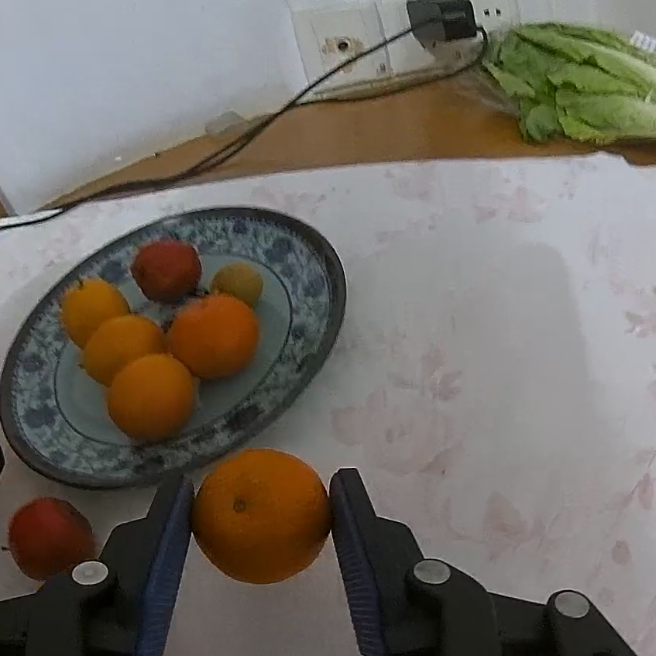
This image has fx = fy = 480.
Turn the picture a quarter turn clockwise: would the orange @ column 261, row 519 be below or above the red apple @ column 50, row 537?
below
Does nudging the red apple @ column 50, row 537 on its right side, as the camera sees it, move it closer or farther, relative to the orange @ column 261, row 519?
farther
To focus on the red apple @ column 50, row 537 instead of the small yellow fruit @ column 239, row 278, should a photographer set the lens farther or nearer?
nearer
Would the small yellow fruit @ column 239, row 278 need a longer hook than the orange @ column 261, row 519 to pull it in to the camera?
yes
